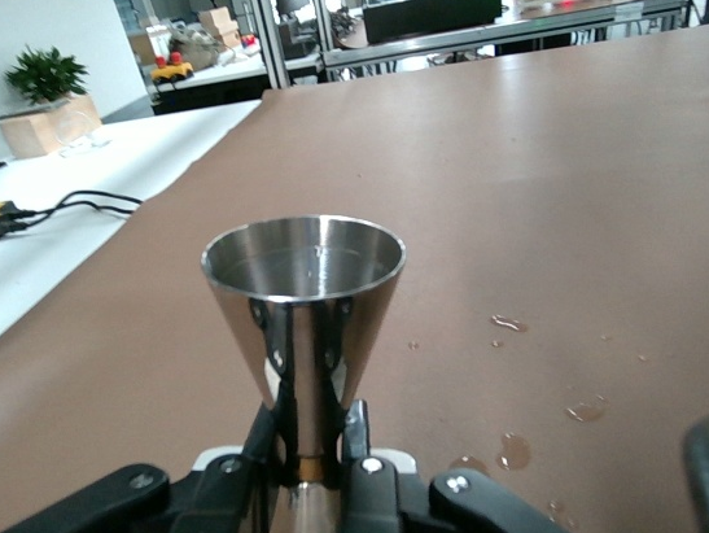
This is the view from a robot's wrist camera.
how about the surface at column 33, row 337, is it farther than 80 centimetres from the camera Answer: Nope.
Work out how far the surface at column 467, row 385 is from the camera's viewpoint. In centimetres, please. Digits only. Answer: 32.4
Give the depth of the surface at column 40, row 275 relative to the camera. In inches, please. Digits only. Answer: 23.5
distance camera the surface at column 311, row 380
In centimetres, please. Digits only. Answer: 11.1
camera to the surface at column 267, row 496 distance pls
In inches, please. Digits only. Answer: 5.1
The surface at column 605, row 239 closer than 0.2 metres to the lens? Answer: Nope.
